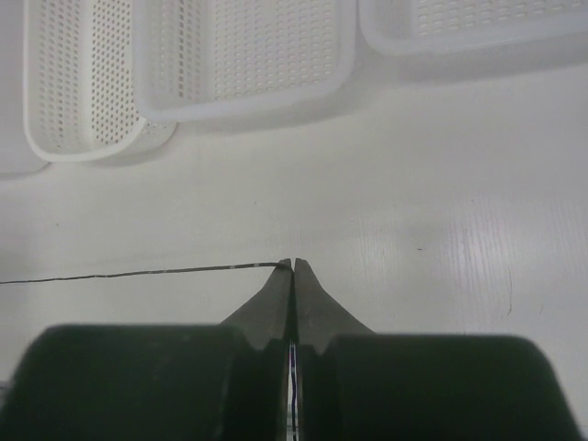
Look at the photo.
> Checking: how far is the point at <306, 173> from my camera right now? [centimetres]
It's 47.3 centimetres away.
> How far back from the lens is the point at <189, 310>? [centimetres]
Roughly 51.7 centimetres from the viewpoint.
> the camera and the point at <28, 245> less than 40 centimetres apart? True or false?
false
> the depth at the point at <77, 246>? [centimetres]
59.7 centimetres.
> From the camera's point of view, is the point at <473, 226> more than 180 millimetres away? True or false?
true
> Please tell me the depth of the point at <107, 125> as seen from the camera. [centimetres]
58.8 centimetres from the camera.
